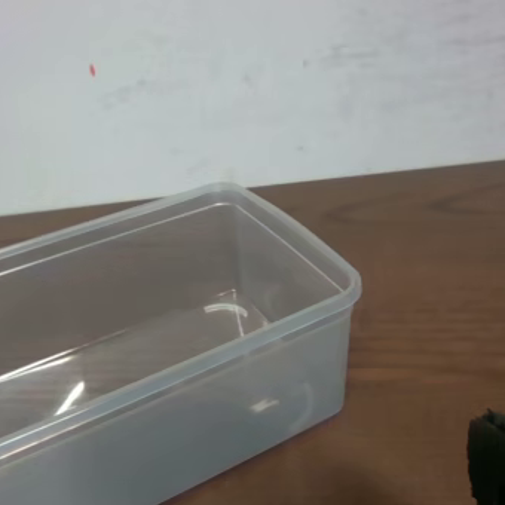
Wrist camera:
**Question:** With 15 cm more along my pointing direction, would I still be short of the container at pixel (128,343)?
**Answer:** Yes

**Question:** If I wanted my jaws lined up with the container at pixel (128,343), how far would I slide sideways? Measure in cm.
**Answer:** left: 8.7

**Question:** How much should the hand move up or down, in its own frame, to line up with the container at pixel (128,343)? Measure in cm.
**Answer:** down: 15.6

